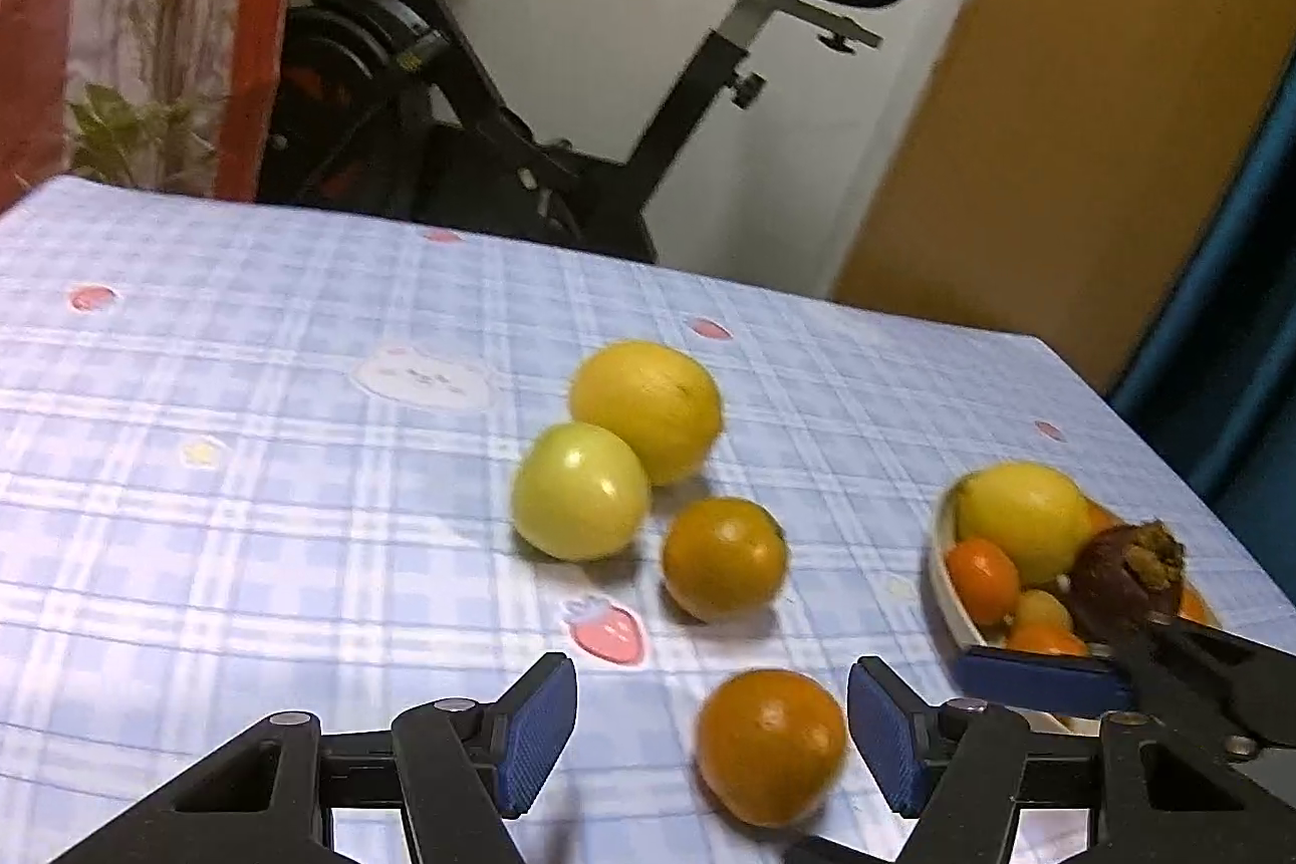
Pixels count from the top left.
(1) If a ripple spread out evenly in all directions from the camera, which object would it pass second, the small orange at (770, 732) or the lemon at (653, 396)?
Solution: the lemon
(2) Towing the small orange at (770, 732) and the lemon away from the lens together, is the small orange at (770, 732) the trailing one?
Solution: yes
